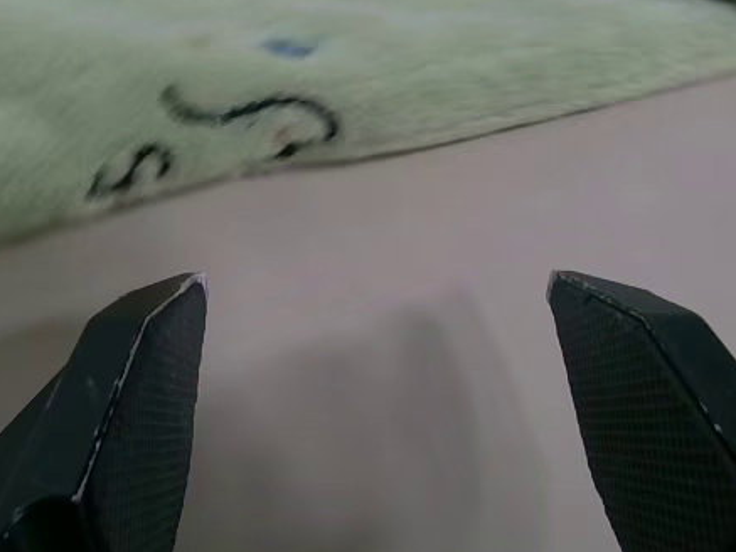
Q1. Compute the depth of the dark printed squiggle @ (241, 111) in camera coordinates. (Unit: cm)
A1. 12.8 cm

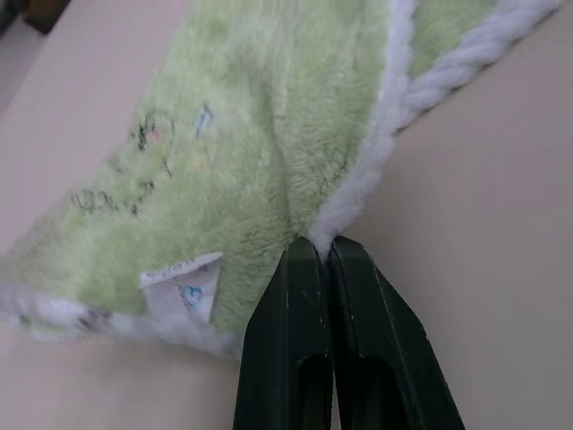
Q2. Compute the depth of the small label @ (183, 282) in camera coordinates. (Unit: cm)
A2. 12.0 cm

